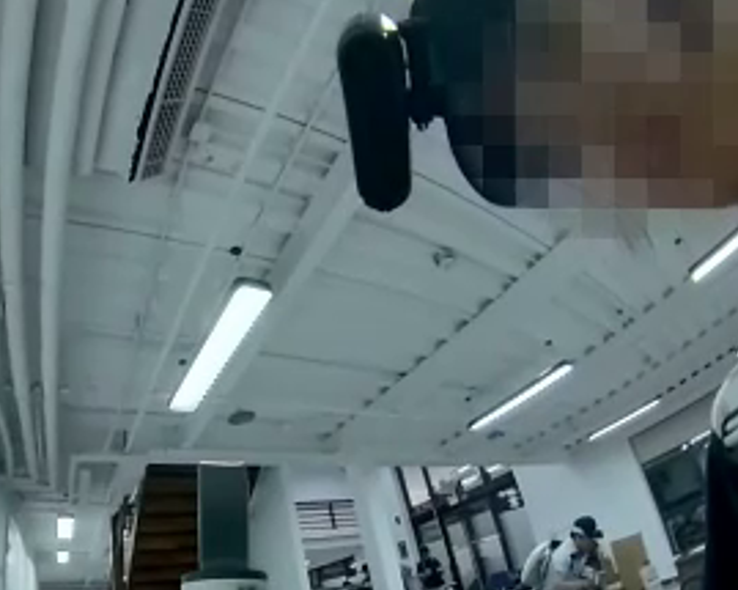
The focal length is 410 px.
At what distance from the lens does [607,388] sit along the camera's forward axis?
541.8cm

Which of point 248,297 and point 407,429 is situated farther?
point 407,429

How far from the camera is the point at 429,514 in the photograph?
4.889m

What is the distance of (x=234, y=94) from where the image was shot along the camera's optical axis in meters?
1.585

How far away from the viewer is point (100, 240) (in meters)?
1.754

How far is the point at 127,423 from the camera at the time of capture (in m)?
2.938

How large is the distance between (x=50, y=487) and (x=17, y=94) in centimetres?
335.8

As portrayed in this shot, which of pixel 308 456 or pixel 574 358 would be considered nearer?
pixel 308 456

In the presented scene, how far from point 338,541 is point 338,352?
209.5cm

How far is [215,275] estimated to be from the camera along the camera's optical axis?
7.235ft

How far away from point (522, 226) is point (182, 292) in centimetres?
207.6

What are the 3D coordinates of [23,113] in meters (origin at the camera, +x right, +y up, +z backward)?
(-0.966, 0.631, -0.992)

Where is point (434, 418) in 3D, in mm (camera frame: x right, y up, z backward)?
(766, -1321, -4602)

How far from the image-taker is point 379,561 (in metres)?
3.551

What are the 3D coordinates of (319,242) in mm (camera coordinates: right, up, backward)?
(-228, 252, -2049)

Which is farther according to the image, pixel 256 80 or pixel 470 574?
pixel 470 574

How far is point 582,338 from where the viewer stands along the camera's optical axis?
13.774ft

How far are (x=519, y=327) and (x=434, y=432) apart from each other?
1807 millimetres

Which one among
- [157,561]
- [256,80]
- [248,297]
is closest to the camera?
[256,80]

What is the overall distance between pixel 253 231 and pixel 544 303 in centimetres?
241.8

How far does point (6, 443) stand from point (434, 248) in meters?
3.125

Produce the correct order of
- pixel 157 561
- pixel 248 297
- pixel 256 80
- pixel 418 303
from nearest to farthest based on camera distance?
pixel 256 80 → pixel 248 297 → pixel 418 303 → pixel 157 561

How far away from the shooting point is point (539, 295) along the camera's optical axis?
10.952 ft
